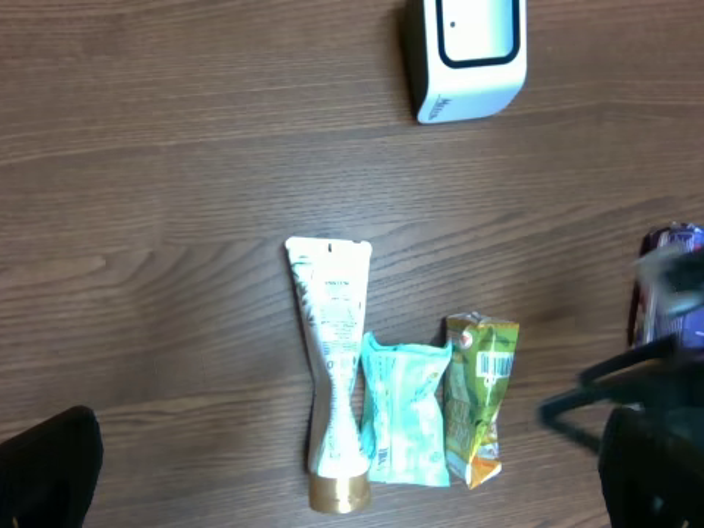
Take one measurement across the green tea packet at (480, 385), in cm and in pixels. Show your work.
Actual size ≈ 13.1 cm
Endpoints: (479, 484), (482, 316)
Size in the image = √((482 − 479)² + (484 − 316)²) = 168 px
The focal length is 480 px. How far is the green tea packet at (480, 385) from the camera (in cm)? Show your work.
Depth = focal length × actual size / size in the image = 480 × 13.1 / 168 = 37.4 cm
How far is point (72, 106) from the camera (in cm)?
39.6
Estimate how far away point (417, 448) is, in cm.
39.0
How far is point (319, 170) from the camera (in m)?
0.424
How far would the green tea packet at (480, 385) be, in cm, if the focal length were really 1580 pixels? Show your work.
Depth = focal length × actual size / size in the image = 1580 × 13.1 / 168 = 123.2 cm
